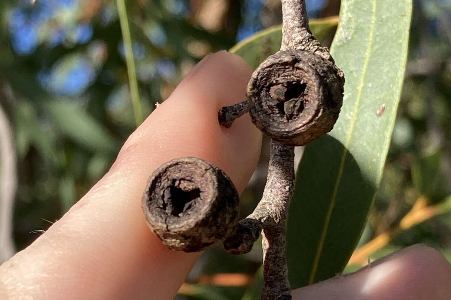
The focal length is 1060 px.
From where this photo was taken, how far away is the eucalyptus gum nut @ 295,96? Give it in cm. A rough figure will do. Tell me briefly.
Looks like 13 cm.

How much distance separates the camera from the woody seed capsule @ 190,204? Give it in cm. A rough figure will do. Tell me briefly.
About 13 cm from the camera.

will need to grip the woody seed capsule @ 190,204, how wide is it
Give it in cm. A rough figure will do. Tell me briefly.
Approximately 1 cm.

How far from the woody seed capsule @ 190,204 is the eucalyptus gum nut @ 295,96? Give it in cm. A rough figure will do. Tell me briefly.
That's roughly 2 cm.

